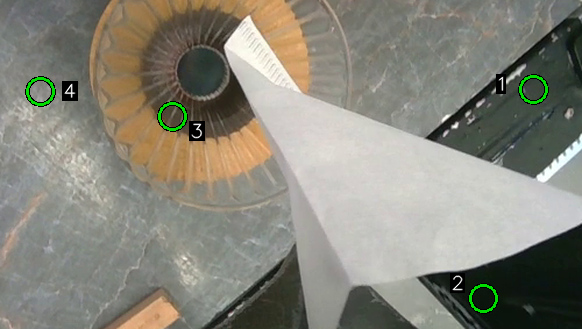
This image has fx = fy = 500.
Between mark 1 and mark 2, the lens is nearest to mark 2.
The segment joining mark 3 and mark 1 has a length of 38.8 centimeters.
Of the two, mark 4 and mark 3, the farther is mark 4.
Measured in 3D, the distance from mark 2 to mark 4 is 32.2 centimeters.
